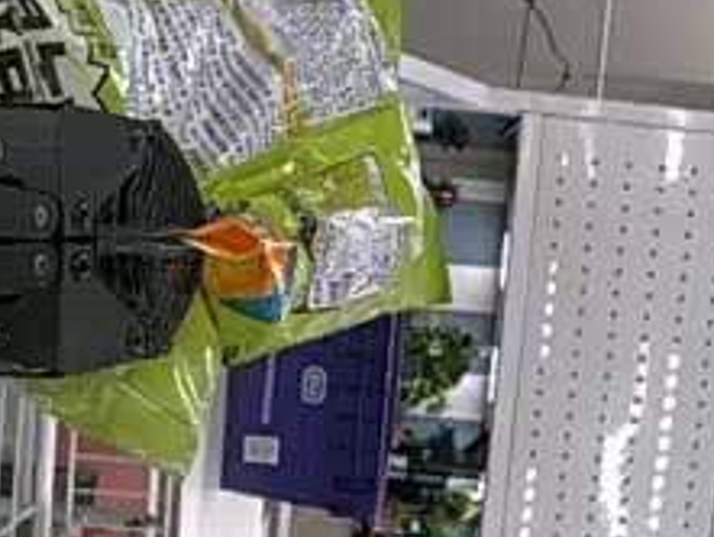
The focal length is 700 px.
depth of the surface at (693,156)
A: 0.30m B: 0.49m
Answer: B
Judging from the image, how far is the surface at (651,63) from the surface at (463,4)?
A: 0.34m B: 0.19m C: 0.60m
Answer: C
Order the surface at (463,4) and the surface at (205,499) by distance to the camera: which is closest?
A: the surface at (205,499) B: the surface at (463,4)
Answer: A
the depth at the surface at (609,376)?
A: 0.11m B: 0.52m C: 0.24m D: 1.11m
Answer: B
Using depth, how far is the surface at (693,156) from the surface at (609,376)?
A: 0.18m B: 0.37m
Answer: A
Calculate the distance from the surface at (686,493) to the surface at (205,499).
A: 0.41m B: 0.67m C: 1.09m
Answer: C
